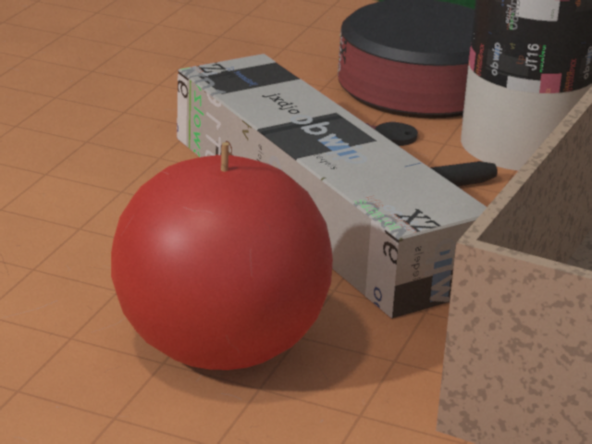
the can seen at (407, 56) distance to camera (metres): 0.754
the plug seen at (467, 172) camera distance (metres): 0.700
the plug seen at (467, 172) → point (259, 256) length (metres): 0.202
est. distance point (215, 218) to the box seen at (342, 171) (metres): 0.118
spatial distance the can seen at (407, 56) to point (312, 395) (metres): 0.252
